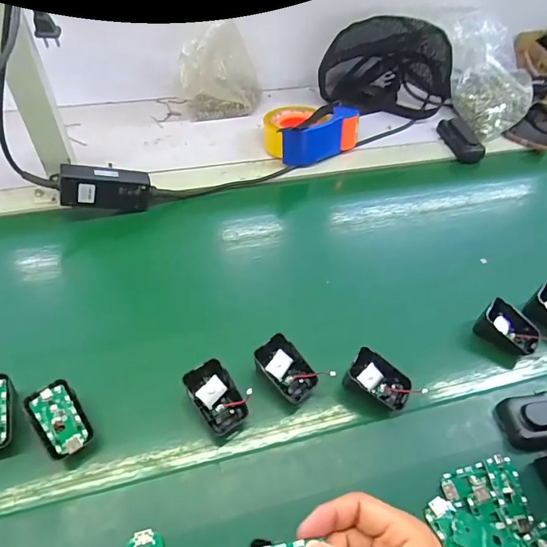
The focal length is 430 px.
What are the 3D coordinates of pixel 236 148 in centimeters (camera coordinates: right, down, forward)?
(-6.4, -22.0, 75.5)

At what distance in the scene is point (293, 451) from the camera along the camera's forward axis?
421 mm

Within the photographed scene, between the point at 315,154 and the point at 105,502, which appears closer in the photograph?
the point at 105,502

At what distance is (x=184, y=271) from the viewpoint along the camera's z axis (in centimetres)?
67.6

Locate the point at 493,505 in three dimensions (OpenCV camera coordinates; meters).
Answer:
(0.204, 0.215, 0.399)

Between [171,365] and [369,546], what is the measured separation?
0.454 meters

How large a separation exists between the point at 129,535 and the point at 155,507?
0.028 m

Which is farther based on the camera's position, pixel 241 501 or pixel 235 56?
pixel 235 56

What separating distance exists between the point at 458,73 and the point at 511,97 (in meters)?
0.107

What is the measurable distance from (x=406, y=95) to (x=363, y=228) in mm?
423

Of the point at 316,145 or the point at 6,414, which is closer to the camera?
the point at 6,414

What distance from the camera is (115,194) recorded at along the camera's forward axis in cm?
59.4

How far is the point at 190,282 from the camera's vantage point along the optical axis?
0.678 meters

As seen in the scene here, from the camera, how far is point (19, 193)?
0.633 meters

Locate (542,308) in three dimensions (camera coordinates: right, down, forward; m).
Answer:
(0.339, 0.045, 0.543)

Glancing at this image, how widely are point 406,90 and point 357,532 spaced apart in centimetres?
85.8

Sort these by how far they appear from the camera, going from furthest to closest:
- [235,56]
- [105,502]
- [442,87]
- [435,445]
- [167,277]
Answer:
[442,87] → [235,56] → [167,277] → [435,445] → [105,502]

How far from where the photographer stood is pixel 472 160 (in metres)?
0.748

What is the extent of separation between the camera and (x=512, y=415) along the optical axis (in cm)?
44.4

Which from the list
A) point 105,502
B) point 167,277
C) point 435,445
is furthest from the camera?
point 167,277

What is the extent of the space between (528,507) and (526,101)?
0.703 metres

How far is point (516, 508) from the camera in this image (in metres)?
0.400

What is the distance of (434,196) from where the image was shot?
694 mm
